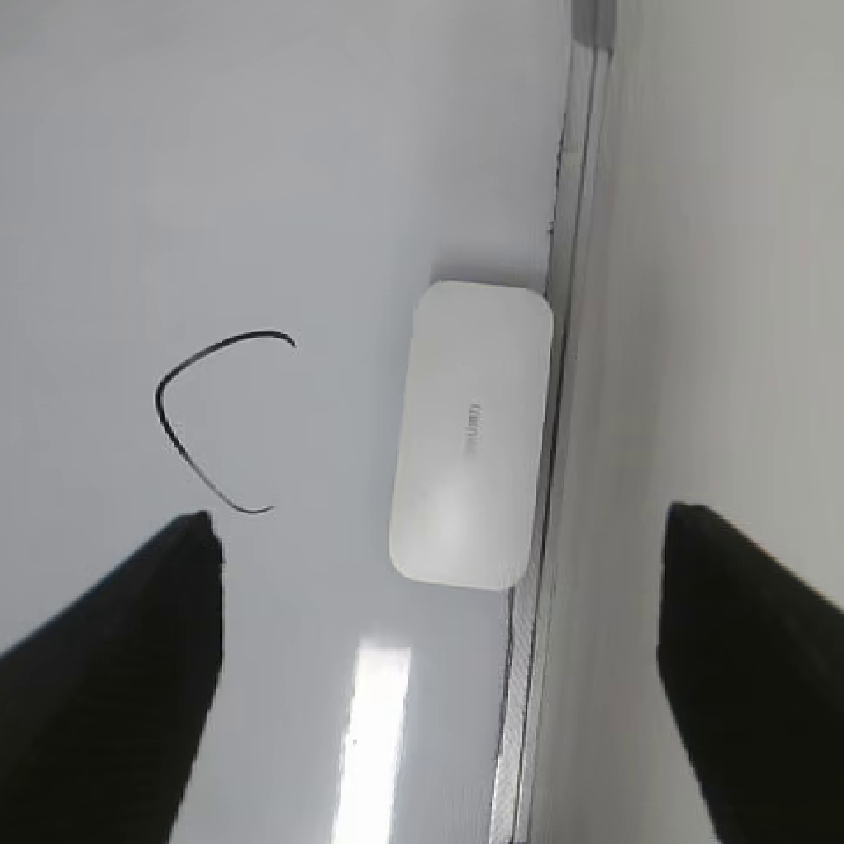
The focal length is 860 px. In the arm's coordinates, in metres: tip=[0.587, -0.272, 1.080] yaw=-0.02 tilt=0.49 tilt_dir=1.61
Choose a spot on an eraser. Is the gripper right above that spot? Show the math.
Eraser: at (472, 436)
Going straight down, the gripper lands at: (444, 483)
Error right in the picture: about 0.013 m
Error up in the picture: about 0.021 m
Picture right, in the arm's axes = (cos(yaw), sin(yaw)) = (cos(-0.02), sin(-0.02)) = (1.000, -0.020)
Picture up, in the arm's axes = (-sin(yaw), cos(yaw)) = (0.020, 1.000)
Move = error right * picture right + error up * picture up = 0.013 * (1.000, -0.020) + 0.021 * (0.020, 1.000) = (0.013, 0.021) m
New position = tip + move = (0.587, -0.272) + (0.013, 0.021) = (0.600, -0.251) m
Length of the move = sqrt(0.013^2 + 0.021^2) = 0.025 m
Lined up (within 0.02 m)? 0.025 >= 0.02, so no
